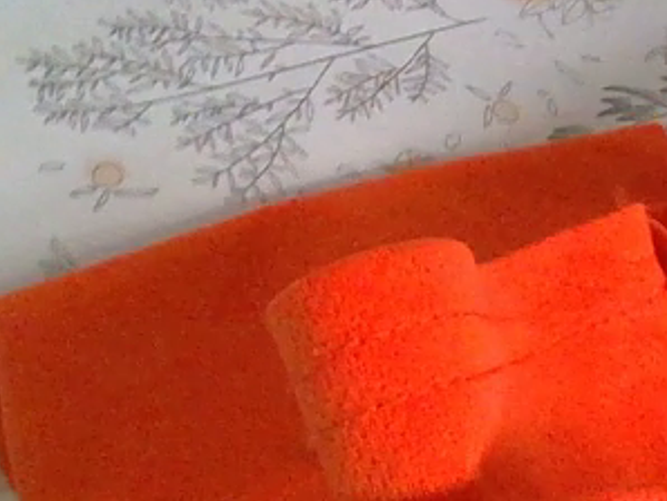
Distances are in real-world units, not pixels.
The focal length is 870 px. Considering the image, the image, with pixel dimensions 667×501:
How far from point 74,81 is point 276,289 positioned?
91 mm

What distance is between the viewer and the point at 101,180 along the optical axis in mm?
263

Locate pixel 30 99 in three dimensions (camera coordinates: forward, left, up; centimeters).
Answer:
(27.2, 8.5, 4.2)

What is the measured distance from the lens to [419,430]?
9.0 centimetres

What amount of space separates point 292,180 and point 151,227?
0.044m

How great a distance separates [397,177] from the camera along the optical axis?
0.897ft

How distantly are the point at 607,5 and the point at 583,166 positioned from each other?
94 mm

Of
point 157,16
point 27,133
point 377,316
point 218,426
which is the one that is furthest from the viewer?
point 157,16

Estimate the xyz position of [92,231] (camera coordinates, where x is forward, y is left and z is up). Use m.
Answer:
(0.254, 0.064, 0.004)

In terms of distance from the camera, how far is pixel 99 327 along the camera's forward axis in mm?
229

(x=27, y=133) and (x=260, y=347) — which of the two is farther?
(x=27, y=133)

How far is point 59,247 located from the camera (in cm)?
25.0

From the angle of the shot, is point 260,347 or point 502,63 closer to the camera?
point 260,347

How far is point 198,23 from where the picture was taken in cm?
29.7

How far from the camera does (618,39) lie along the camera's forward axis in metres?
0.335

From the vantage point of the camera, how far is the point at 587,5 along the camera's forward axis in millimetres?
340

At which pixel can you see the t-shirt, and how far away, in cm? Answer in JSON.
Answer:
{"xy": [209, 419], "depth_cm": 21.4}

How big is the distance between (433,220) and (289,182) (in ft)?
0.147
